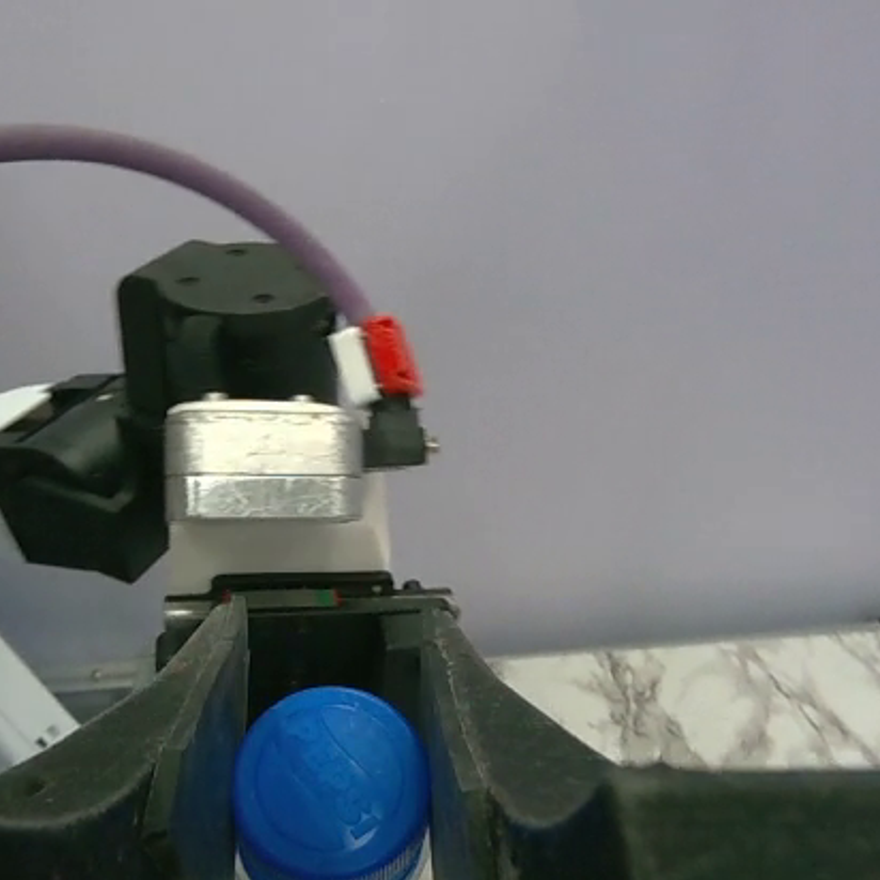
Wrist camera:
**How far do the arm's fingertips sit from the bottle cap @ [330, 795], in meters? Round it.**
0.04 m.

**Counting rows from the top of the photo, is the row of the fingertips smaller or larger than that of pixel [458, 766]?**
Smaller.

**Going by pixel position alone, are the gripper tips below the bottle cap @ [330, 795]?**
No.

